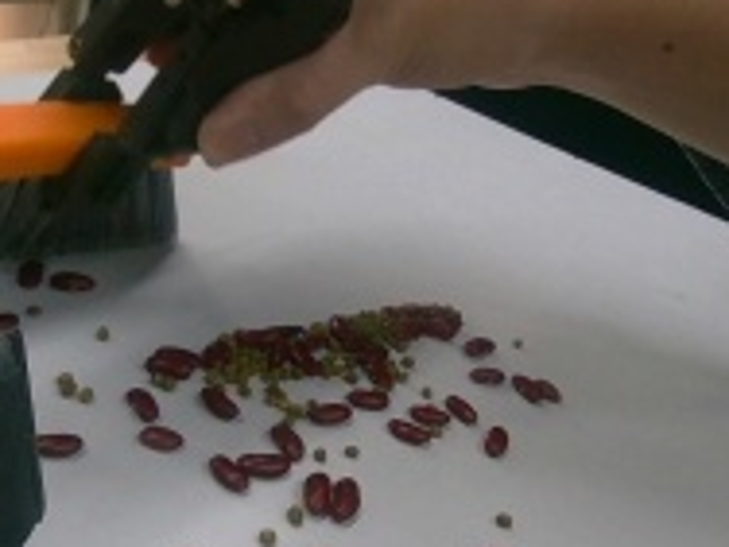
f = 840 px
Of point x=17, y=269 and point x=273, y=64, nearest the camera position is point x=273, y=64.
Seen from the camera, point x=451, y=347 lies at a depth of 357 millimeters.
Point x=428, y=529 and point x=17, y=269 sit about 186 millimeters from each other.
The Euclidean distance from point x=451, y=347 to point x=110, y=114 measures 164 millimeters.
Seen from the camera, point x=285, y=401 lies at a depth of 293 millimeters.
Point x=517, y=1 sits 278 millimeters from the camera.
